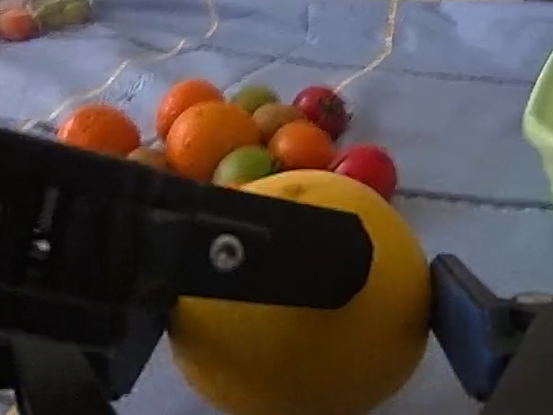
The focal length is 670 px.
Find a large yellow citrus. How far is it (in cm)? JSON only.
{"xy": [267, 365], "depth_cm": 10.8}
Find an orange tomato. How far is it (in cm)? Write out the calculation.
Pixel: (97, 126)
Edges: (64, 120), (139, 136)
Size in the image = √((139 − 64)² + (136 − 120)²) = 77 px
Actual size ≈ 3.5 cm
Distance from the camera = focal length × actual size / size in the image = 670 × 3.5 / 77 = 30.5 cm
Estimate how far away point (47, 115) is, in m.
0.39
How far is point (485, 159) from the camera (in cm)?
31.0
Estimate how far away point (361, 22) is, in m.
0.51
